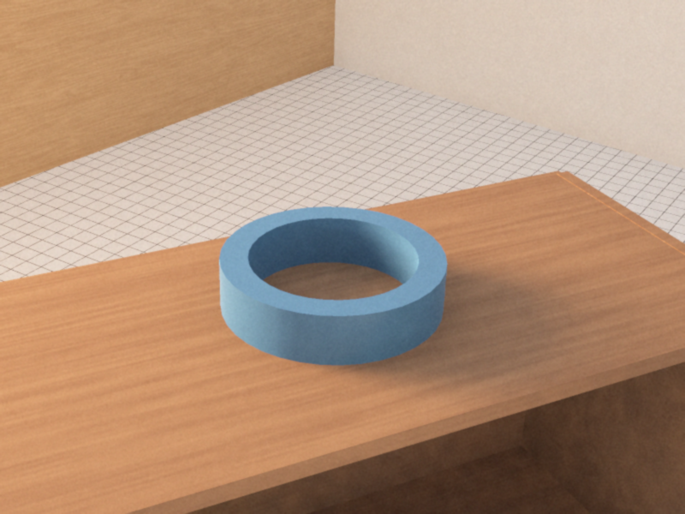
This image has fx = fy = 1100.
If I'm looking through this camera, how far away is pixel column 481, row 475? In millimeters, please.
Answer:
701 millimetres
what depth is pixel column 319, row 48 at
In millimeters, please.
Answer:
4389 millimetres
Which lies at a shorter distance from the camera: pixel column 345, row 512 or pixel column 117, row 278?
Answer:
Pixel column 117, row 278
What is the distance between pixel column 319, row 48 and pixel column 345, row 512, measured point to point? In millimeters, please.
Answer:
3852 millimetres
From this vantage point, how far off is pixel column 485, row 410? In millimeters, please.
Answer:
437 millimetres
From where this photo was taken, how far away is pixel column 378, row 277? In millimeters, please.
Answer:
523 millimetres
